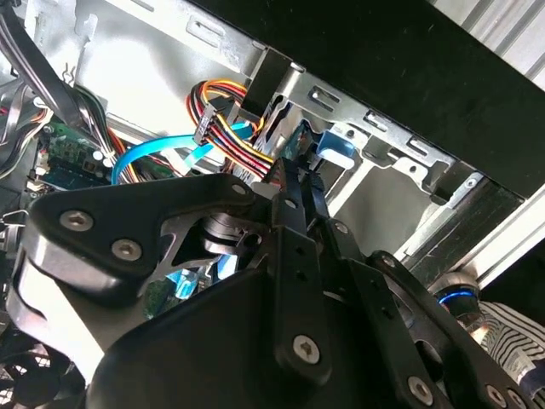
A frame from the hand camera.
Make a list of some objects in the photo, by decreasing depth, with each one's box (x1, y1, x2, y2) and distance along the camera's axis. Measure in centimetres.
1. black computer fan: [0, 330, 85, 409]; 32.6 cm
2. green circuit board: [42, 123, 174, 190]; 29.6 cm
3. multicolored wire bundle: [0, 108, 53, 180]; 27.5 cm
4. multicolored wire bundle: [76, 86, 172, 183]; 23.2 cm
5. black cable: [75, 85, 107, 135]; 22.0 cm
6. black cable: [77, 94, 113, 152]; 21.9 cm
7. blue flat cable: [112, 124, 252, 184]; 21.0 cm
8. multicolored wire bundle: [186, 79, 273, 179]; 15.0 cm
9. black cable: [0, 2, 83, 128]; 14.7 cm

